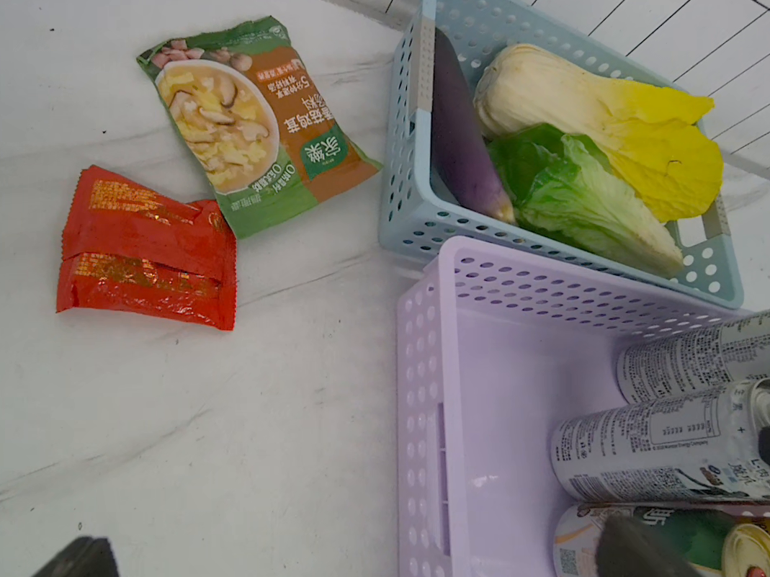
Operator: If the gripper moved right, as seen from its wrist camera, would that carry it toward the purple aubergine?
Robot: yes
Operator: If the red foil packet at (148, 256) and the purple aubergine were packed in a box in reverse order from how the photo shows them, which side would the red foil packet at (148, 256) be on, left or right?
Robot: right
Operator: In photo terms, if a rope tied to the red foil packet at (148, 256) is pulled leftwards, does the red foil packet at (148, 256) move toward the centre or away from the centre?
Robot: away from the centre
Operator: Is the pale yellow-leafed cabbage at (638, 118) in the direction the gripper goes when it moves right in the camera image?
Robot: yes
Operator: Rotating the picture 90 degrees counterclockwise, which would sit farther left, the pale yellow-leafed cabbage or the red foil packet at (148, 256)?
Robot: the pale yellow-leafed cabbage
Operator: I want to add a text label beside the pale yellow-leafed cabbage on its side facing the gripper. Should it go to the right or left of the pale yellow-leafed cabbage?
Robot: left
